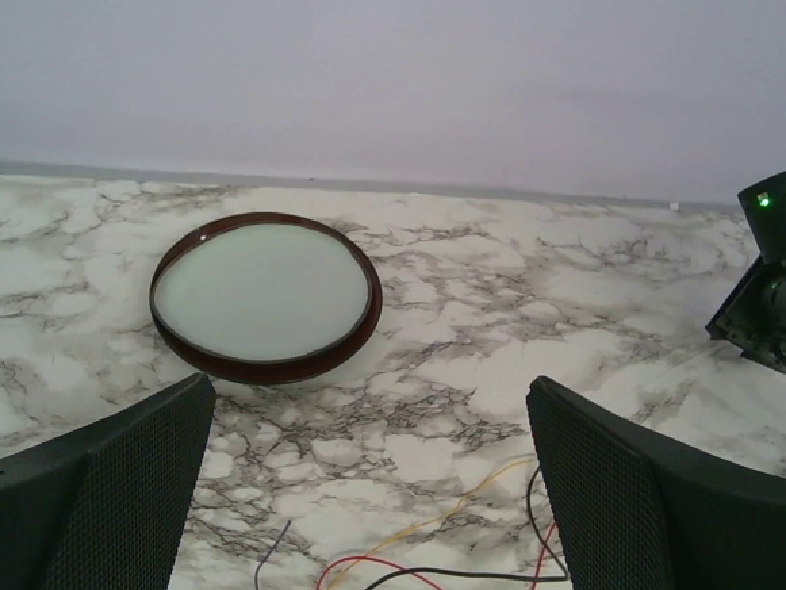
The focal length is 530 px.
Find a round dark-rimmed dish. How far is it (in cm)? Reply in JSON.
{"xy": [298, 368], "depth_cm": 42.7}
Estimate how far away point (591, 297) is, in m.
0.573
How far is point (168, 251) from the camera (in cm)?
48.2
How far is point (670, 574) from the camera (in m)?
0.079
